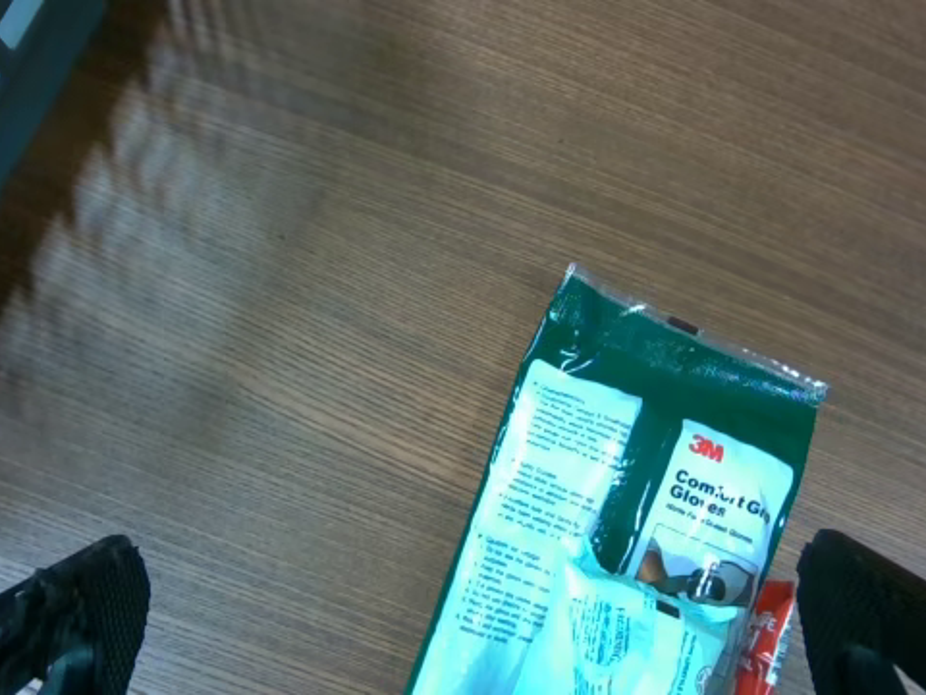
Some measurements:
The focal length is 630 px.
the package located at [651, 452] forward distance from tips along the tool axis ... 15.2 centimetres
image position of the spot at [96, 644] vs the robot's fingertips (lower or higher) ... Lower
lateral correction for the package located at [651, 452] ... Right
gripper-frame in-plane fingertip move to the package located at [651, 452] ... 7.6 centimetres to the right; 8.6 centimetres down
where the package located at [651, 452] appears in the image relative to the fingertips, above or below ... Above
